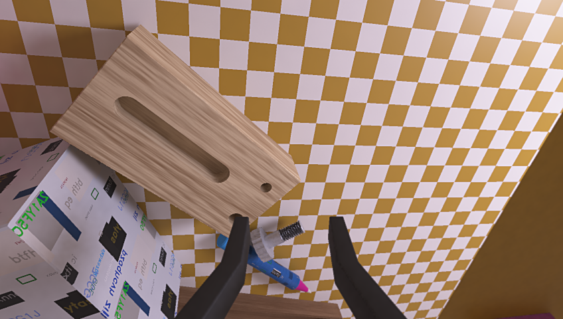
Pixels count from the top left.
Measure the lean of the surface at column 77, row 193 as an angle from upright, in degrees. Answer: 0 deg.
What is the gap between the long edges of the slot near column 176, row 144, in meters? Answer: 0.015 m.
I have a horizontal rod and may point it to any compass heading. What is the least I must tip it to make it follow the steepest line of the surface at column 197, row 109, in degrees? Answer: 0 deg.
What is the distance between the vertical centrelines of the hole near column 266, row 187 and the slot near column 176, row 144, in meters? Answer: 0.066 m.
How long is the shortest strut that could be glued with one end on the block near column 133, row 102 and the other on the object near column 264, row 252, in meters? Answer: 0.024 m.
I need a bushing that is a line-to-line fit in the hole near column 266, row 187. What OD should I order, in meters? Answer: 0.008 m.
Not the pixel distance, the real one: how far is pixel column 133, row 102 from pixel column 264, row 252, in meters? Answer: 0.152 m.
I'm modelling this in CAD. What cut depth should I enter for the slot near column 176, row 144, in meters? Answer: 0.012 m.
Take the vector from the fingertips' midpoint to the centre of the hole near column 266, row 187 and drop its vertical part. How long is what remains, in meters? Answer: 0.026 m.
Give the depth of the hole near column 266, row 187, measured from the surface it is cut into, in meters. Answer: 0.008 m.
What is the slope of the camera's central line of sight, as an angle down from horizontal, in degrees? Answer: 57 deg.
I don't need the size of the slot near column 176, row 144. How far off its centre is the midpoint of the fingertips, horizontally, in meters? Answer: 0.057 m.
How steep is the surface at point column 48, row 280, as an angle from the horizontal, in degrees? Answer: 0 deg.
